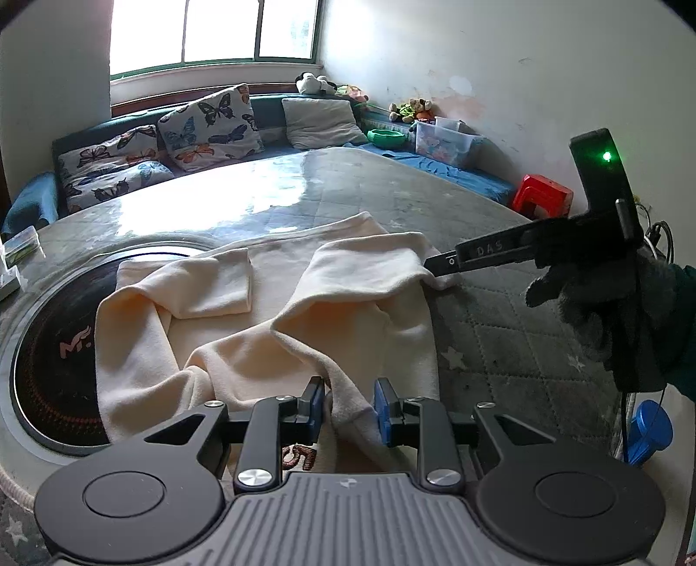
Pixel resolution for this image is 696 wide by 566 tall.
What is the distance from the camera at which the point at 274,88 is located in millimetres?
2203

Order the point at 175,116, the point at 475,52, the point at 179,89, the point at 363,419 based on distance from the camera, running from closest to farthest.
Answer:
the point at 363,419 → the point at 175,116 → the point at 475,52 → the point at 179,89

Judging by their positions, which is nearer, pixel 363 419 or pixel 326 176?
pixel 363 419

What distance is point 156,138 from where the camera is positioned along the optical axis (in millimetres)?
1430

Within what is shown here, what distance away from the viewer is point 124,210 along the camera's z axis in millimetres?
385

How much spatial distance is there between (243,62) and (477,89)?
1955 millimetres

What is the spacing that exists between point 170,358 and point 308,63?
135.38 inches

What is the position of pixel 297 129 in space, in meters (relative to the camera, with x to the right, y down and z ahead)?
(-0.371, -1.238, 2.013)

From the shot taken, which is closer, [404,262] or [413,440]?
[413,440]

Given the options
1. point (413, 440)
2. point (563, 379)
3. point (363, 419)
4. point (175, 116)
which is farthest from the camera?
point (175, 116)

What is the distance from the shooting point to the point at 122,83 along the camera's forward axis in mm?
1516

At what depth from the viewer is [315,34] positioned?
2.408 m

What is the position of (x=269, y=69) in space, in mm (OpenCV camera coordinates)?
(-739, -2143, 2283)

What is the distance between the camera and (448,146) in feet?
6.119

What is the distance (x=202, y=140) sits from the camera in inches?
62.34

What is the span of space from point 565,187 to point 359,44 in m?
2.135

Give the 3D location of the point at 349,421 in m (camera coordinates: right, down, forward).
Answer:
(-0.001, 0.054, 0.144)

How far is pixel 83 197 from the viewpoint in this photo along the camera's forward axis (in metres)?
1.077

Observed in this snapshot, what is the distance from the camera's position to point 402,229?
39.2 cm

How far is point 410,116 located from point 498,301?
90.75 inches

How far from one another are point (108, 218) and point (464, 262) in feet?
1.546

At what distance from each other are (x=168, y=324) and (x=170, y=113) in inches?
73.89

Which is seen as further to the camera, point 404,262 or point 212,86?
point 212,86
